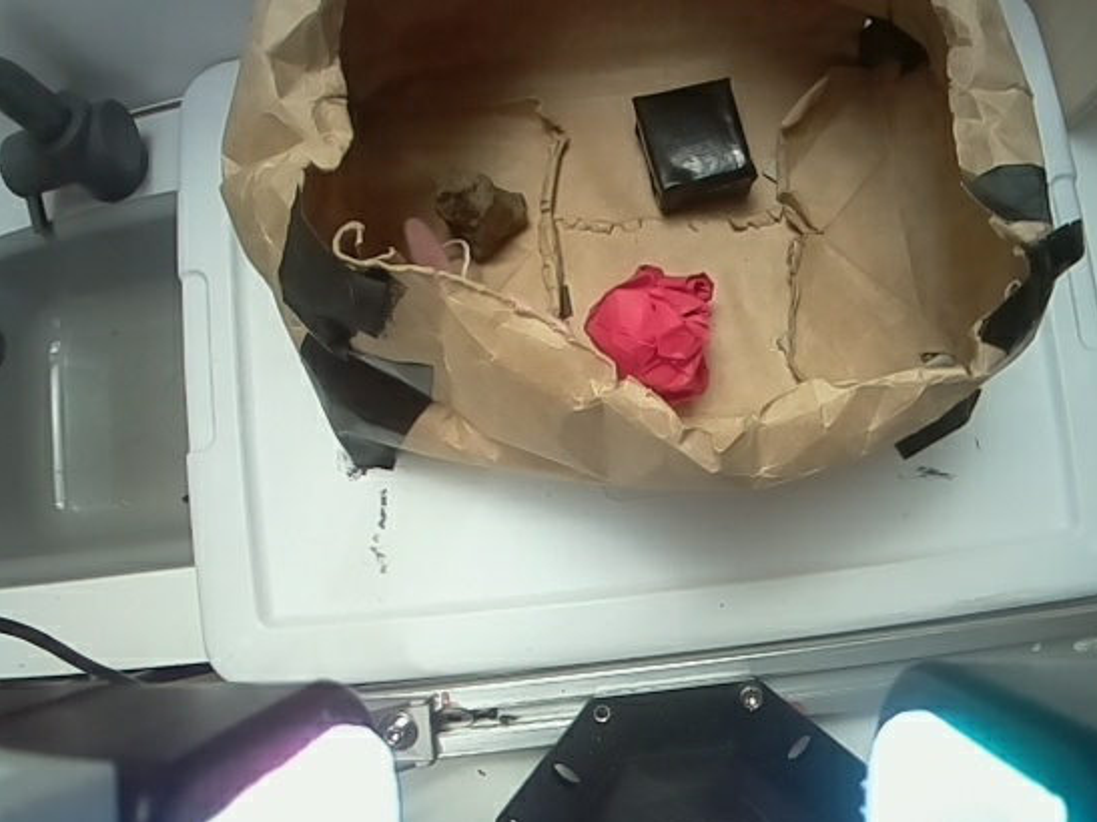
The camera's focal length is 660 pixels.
Distance of the black box at column 694, row 145 from the lens?
=> around 26.9 cm
Hey, how wide's the black box at column 694, row 145?
=> around 4.2 cm
